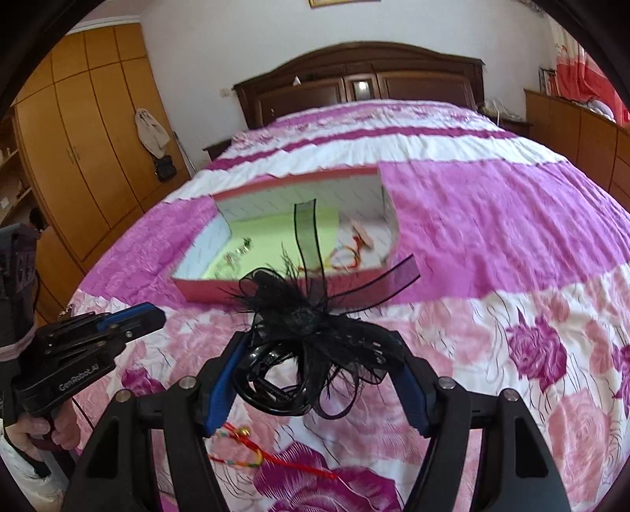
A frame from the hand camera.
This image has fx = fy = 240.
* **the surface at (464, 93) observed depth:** 116.3cm
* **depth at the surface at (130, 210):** 158.8cm
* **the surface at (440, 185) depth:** 36.9cm
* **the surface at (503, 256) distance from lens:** 23.6cm
